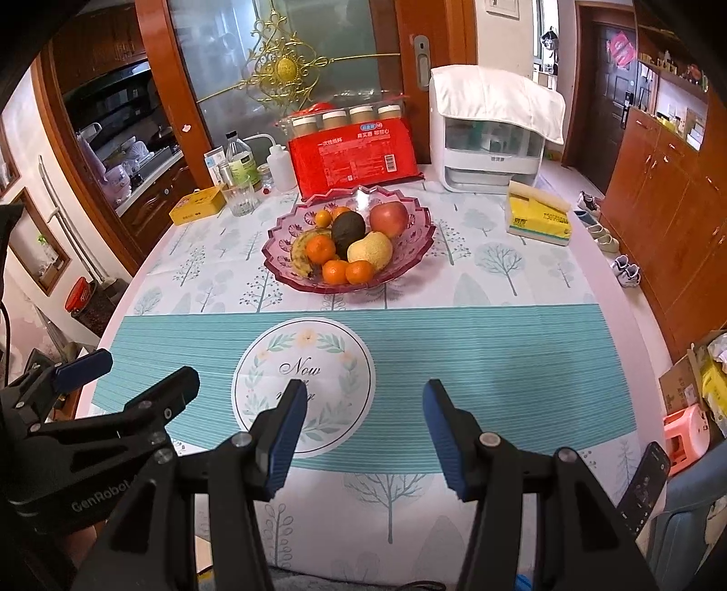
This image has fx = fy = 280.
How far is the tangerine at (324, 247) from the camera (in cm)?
42.5
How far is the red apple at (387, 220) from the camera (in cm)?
45.9
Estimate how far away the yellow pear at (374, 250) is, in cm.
42.3
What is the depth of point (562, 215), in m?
0.429
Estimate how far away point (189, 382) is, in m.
0.124
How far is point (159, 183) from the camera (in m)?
1.250
